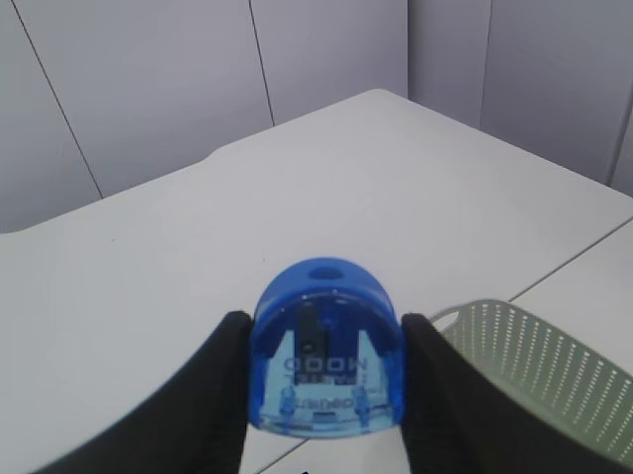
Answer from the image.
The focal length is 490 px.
Let me know the depth of the point at (106, 371). (Unit: cm) Reply in plain English. Seen from the camera, the point at (106, 371) lies at a depth of 55.0 centimetres.
camera to the point at (107, 279) distance pls
(Unit: cm) Reply in plain English. The depth at the point at (107, 279) is 67.6 centimetres.
I'd like to know the distance between the blue pencil sharpener at pixel (326, 350) and the point at (194, 45). (Unit: cm) Reply in plain English. The real-world distance between the blue pencil sharpener at pixel (326, 350) and the point at (194, 45) is approximately 79.5 centimetres.
Tell me how far it is between the point at (357, 118) and the point at (106, 371). (Unit: cm) Reply in plain English. The actual distance between the point at (357, 118) and the point at (106, 371) is close to 65.4 centimetres.
